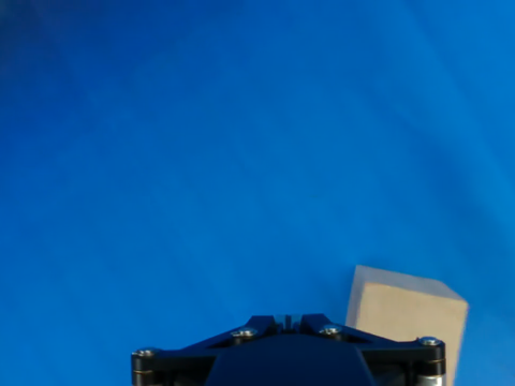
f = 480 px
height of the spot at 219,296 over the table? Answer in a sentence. It's 0 mm up.
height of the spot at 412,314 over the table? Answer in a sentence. It's 60 mm up.
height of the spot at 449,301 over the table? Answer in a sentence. It's 60 mm up.
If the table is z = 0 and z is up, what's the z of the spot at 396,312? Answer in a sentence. Its height is 60 mm.
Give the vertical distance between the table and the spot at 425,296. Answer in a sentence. Its height is 60 mm.
